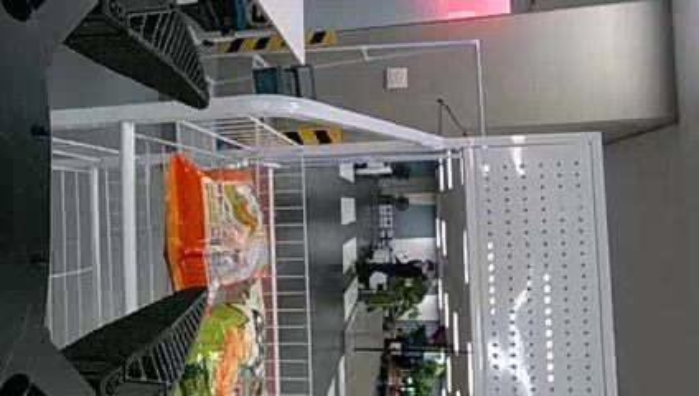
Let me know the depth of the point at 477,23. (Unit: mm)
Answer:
2097
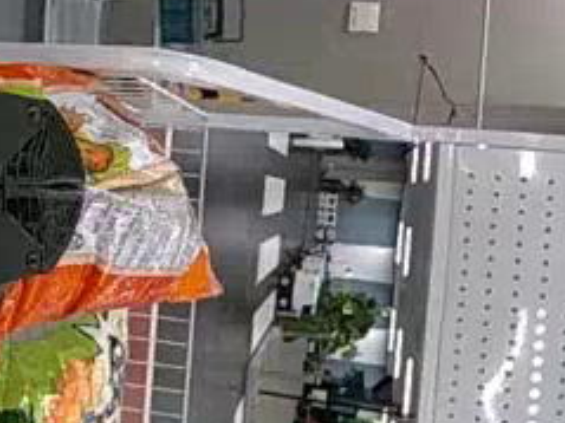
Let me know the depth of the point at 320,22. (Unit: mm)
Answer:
2134
